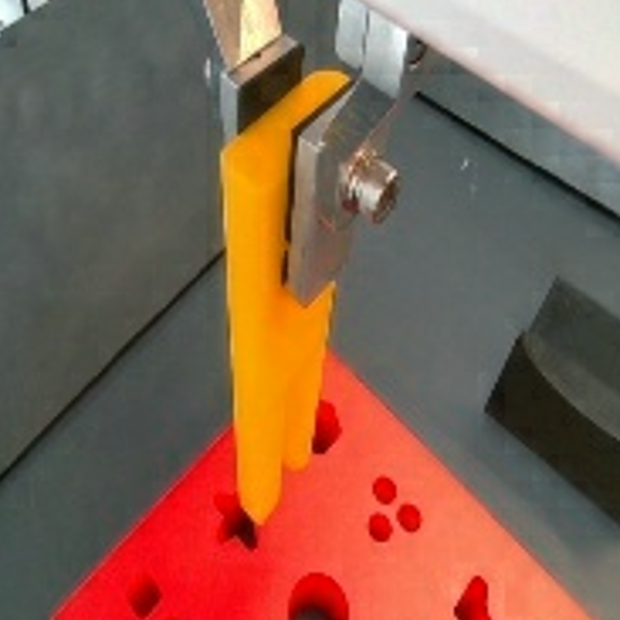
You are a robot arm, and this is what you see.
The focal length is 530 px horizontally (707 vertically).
[request] How far into the scene is the surface at (49, 262), counting from the camera? Roughly is fine.
[reply] Its depth is about 16 inches.
[request] So how much further back is the surface at (476, 442) than the surface at (594, 79), then? Roughly is fine.
[reply] I'd say 14 inches.
[request] I'd like to know which is nearer the camera: the surface at (350, 157) or the surface at (242, 370).
[reply] The surface at (350, 157) is the nearer one.
[request] camera to the surface at (367, 374) distance pls
Roughly is fine.
[reply] 18 inches from the camera.
[request] Tell me the distance from the camera to the surface at (167, 276). Roughly is fine.
[reply] Roughly 18 inches from the viewpoint.
[request] If you measured straight from the surface at (49, 262) to the surface at (350, 157) with a ruler, what would you get? Roughly is fine.
[reply] approx 14 inches
